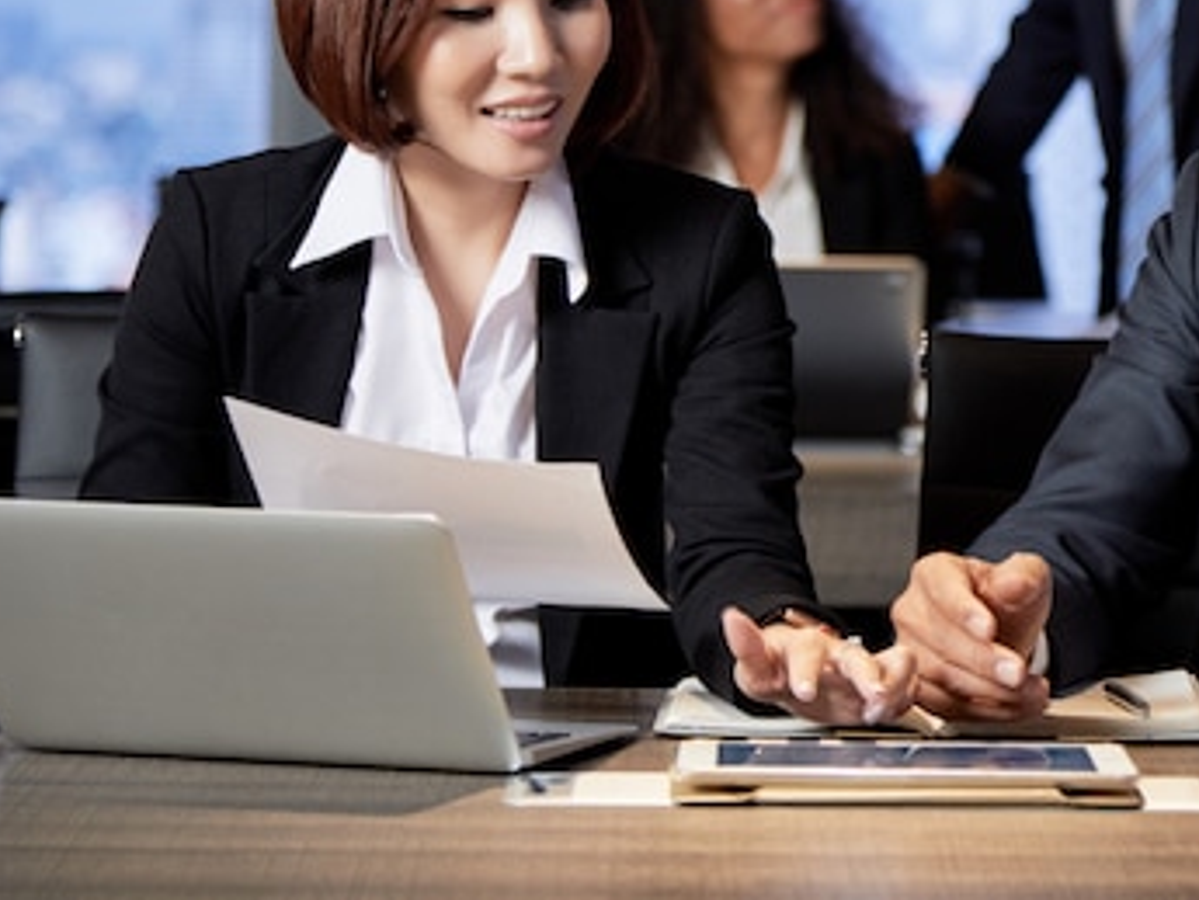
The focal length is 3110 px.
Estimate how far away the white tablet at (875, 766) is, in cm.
170.2
